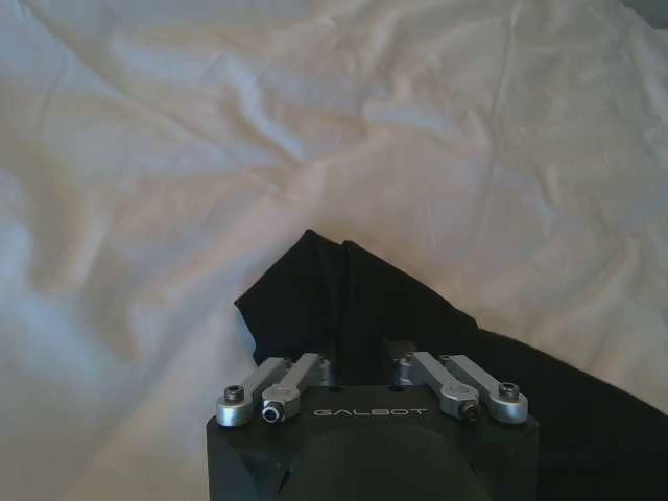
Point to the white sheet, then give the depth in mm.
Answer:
(156, 156), 231 mm

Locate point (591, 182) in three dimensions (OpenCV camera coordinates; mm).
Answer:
(302, -89, 486)

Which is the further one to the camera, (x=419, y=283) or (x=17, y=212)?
(x=419, y=283)

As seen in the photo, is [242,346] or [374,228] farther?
[374,228]

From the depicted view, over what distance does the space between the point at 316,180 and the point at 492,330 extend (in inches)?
6.63

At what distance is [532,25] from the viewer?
0.642 m

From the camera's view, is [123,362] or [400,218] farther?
[400,218]

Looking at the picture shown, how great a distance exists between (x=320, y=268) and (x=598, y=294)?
297 millimetres

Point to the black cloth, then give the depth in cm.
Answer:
(344, 302), 24.3 cm

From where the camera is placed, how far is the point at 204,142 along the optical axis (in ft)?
0.820

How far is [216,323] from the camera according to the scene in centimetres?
21.1

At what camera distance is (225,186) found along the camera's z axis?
9.66 inches

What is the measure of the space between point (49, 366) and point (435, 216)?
0.260 m

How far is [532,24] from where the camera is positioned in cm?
64.4

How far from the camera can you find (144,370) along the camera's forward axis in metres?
0.186

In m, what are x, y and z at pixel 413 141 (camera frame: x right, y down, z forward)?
(0.065, -0.097, 0.346)

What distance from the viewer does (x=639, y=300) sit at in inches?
16.62

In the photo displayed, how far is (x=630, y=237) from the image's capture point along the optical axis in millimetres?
484
